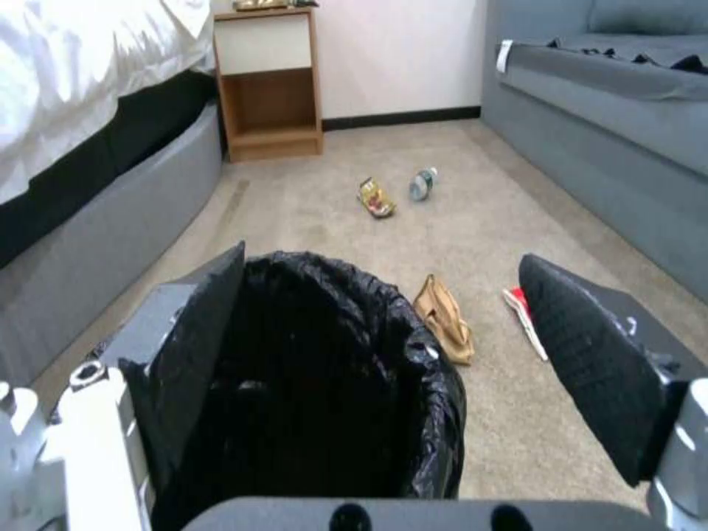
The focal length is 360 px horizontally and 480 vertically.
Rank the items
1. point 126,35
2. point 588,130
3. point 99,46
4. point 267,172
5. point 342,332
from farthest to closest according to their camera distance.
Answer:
point 267,172 → point 588,130 → point 126,35 → point 99,46 → point 342,332

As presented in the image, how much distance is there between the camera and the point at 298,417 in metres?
0.379

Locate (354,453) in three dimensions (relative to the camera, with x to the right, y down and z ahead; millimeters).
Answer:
(-1, 138, 349)

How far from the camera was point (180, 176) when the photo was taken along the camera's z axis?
3.445 ft

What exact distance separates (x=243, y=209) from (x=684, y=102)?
111.3 centimetres

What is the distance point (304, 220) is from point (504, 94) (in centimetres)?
98.9

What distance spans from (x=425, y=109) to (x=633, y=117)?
110.3 cm

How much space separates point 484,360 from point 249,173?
3.598 ft

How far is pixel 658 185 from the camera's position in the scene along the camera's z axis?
2.534ft

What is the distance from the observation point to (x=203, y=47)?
47.15 inches

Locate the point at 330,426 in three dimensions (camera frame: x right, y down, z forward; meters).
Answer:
(-0.025, 0.124, 0.364)

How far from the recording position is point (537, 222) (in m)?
1.004

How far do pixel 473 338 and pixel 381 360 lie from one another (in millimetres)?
426

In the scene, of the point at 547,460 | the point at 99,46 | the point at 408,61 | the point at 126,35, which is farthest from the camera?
the point at 408,61

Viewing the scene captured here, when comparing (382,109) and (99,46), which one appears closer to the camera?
(99,46)

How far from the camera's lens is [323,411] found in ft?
1.201

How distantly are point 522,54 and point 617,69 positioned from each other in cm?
48.2

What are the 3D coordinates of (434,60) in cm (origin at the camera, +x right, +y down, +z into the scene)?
(38.3, -74.3, 175.1)

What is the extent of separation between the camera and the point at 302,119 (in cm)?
170.4

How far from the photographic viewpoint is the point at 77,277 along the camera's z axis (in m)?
0.734

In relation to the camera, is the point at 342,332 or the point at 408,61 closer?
the point at 342,332

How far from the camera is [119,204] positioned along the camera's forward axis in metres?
0.832

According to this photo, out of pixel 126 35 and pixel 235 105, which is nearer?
pixel 126 35
